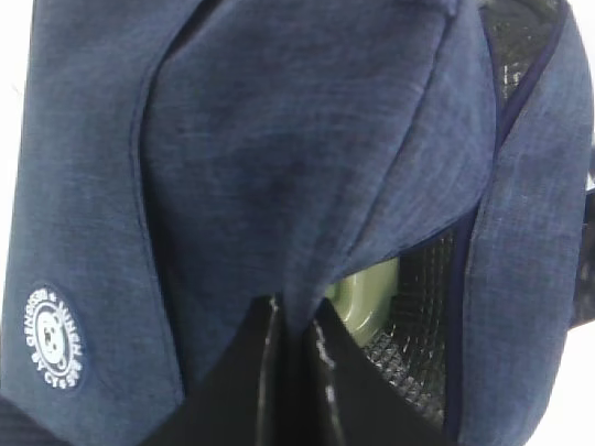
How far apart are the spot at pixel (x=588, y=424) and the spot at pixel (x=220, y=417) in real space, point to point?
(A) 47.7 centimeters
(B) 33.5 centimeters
A
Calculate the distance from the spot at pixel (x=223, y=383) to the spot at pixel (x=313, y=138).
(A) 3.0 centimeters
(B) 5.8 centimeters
B
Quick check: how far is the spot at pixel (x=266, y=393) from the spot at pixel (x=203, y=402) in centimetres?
0.9 centimeters
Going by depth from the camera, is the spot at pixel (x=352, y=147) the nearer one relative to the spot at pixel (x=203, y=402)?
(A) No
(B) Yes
A
